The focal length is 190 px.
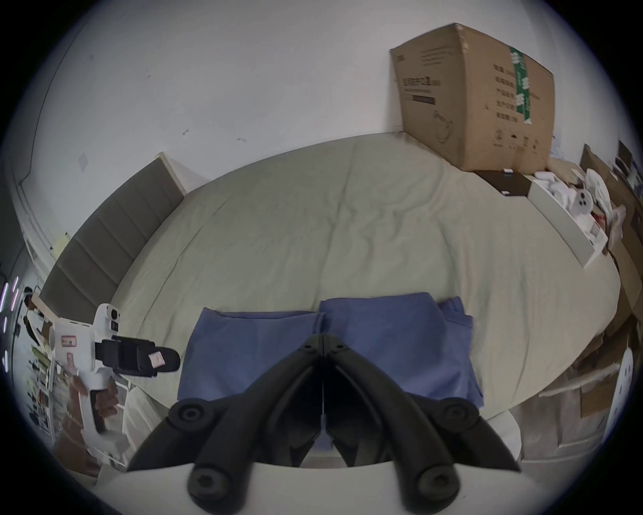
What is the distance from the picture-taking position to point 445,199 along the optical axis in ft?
1.259

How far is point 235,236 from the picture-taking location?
481 mm

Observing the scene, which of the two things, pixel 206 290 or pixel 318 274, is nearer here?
pixel 318 274

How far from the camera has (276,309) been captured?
11.78 inches

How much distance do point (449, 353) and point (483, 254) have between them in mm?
208

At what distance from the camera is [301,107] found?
0.809 meters

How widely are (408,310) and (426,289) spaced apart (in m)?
0.053

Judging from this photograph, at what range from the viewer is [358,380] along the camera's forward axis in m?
0.061

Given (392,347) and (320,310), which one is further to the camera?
(320,310)

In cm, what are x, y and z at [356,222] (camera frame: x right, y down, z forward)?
(7.5, -7.6, 39.7)

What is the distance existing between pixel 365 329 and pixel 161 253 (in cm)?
78.1

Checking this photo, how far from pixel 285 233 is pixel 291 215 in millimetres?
71

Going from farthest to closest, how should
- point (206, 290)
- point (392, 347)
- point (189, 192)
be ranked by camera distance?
1. point (189, 192)
2. point (206, 290)
3. point (392, 347)

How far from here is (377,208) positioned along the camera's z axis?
41.3cm

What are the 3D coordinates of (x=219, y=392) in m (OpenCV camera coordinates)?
(-0.148, 0.196, 0.207)

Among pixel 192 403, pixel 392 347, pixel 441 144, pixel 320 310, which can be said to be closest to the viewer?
pixel 192 403

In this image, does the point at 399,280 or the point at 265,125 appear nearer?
the point at 399,280

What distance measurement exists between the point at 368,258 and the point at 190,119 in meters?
1.300

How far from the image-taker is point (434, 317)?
0.697 feet

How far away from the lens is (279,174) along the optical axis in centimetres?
72.4

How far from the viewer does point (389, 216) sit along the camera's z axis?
1.262 feet

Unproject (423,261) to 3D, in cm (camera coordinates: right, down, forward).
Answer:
(17.3, 0.6, 29.2)

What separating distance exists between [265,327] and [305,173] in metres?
0.561
